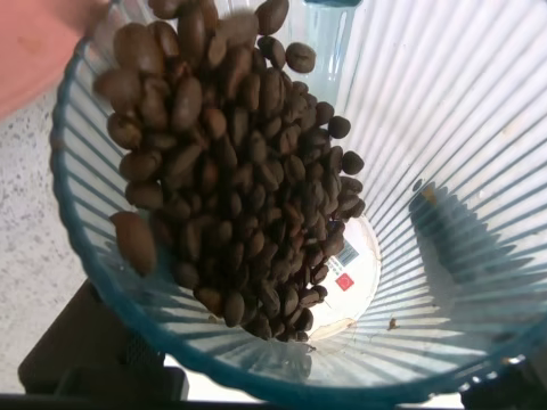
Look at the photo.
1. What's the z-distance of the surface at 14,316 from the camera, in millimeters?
245 millimeters
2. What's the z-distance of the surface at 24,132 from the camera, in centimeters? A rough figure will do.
18 centimeters
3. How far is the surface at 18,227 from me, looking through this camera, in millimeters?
210 millimeters
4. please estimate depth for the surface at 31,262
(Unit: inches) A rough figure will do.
9 inches
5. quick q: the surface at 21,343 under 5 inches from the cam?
No
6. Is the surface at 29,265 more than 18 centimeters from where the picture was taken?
Yes
